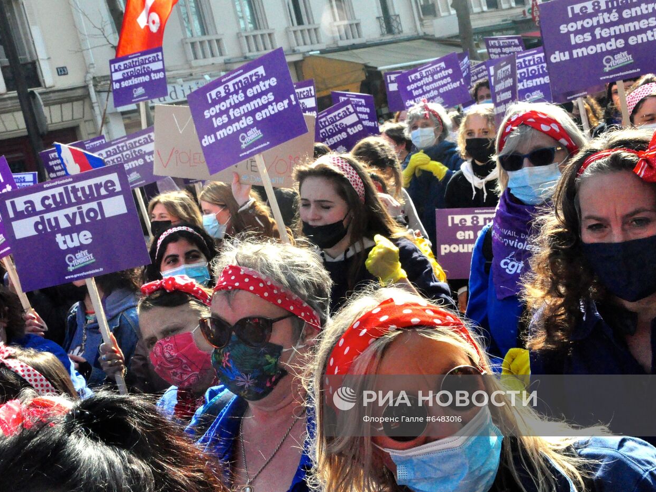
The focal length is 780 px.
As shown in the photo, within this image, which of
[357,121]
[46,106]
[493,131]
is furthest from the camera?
[46,106]

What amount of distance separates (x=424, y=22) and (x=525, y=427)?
31474 mm

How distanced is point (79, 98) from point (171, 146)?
53.9 feet

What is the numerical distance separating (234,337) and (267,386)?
0.61ft

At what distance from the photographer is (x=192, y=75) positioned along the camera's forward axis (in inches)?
935

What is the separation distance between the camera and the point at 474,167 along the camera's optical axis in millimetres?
5729

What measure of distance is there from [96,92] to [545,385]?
2111 cm

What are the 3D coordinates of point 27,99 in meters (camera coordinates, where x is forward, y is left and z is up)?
(10.80, 4.15, 2.03)

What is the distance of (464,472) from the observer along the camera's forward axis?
152 centimetres

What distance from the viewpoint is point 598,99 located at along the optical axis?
32.4ft

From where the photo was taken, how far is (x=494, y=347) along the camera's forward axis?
3213mm

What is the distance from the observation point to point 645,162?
2.28m

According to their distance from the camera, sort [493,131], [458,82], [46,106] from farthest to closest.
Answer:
[46,106] → [458,82] → [493,131]

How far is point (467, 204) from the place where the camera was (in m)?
5.63

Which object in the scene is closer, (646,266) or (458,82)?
(646,266)

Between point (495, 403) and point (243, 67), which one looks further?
point (243, 67)

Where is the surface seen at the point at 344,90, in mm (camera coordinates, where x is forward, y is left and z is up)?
(25504, -525, 5077)

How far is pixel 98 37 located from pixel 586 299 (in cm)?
2161

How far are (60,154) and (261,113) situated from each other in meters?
2.58

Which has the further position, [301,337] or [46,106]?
[46,106]

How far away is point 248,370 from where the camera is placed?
2.41 metres

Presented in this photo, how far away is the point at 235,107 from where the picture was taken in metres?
5.12

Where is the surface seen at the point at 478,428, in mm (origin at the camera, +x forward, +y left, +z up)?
(1545, -297, -360)
